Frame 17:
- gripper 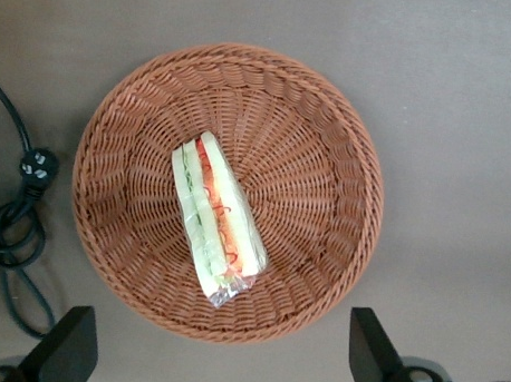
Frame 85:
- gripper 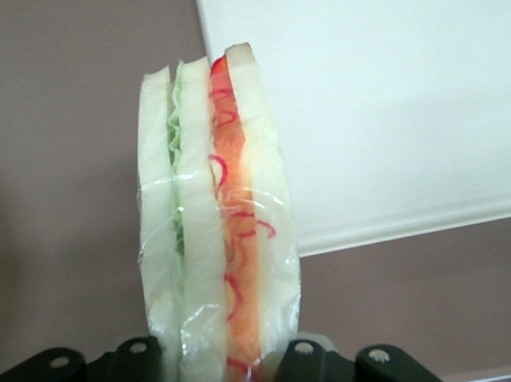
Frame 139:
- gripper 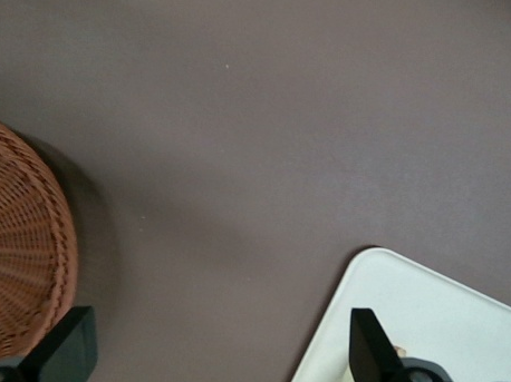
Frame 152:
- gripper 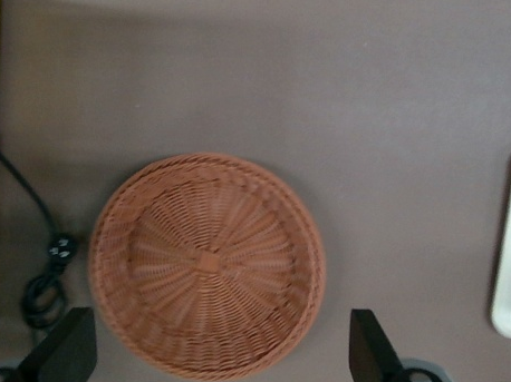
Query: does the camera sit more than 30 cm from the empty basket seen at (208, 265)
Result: yes
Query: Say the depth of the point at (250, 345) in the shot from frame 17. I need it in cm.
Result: Its depth is about 51.0 cm.
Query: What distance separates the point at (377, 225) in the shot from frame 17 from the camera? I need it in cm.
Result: 40.3 cm from the camera.
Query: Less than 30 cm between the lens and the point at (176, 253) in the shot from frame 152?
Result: no
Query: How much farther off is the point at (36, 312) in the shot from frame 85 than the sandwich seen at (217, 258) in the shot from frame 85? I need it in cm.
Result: 25.3 cm, approximately.
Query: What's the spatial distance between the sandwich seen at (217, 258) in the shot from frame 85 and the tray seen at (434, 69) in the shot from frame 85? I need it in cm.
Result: Approximately 30.5 cm.
